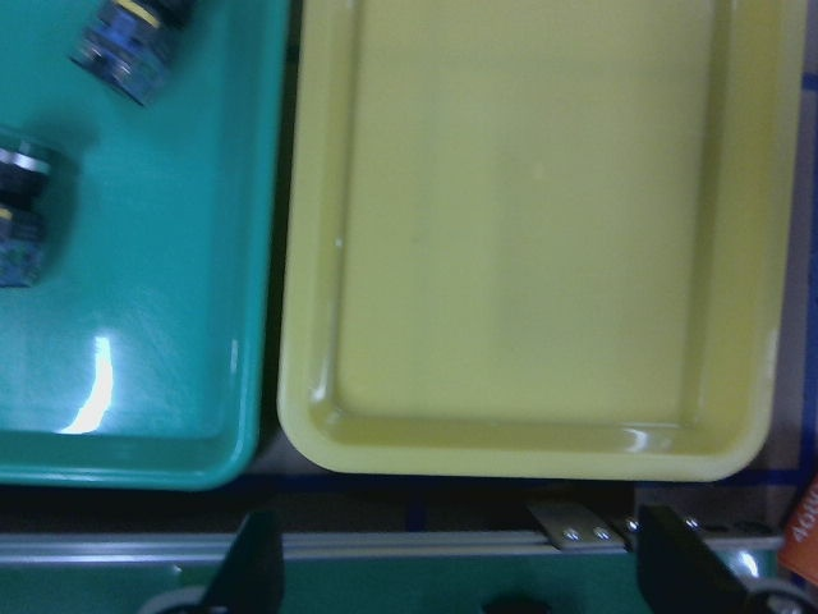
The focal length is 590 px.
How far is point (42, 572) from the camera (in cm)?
25.7
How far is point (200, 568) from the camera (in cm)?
25.9
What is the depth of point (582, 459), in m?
0.313
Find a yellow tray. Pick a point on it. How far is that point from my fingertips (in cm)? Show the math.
Where the fingertips would meet: pixel (455, 521), depth: about 16.0 cm
Yellow tray: pixel (541, 214), depth: about 33.3 cm
Ahead = object depth - fingertip depth = 33.3 - 16.0 = 17.3 cm
Right of the fingertips: about 6.1 cm
Down from the fingertips: about -11.0 cm
Distance = sqrt(ahead^2 + right^2 + down^2) = sqrt(17.3^2 + 6.1^2 + (-11.0)^2) = 21.4 cm
